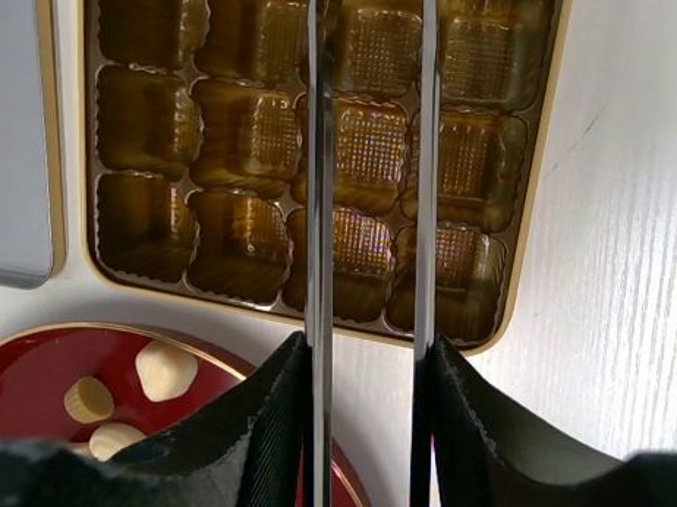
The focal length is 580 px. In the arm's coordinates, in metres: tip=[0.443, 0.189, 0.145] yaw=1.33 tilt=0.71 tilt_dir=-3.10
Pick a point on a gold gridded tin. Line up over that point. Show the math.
Gold gridded tin: at (205, 0)
Going straight down, the gripper lands at: (435, 267)
Gap right in the picture ~ -0.082 m
Gap up in the picture ~ 0.108 m
Picture right, in the arm's axes = (cos(yaw), sin(yaw)) = (cos(1.33), sin(1.33)) = (0.238, 0.971)
Picture up, in the arm's axes = (-sin(yaw), cos(yaw)) = (-0.971, 0.238)
Move = gap right * picture right + gap up * picture up = -0.082 * (0.238, 0.971) + 0.108 * (-0.971, 0.238) = (-0.124, -0.054) m
Target = tip + move = (0.443, 0.189) + (-0.124, -0.054) = (0.319, 0.135) m
Distance to move = sqrt((-0.124)**2 + (-0.054)**2) = 0.135 m
Lined up before the move (within 0.02 m)? 0.135 >= 0.02, so no
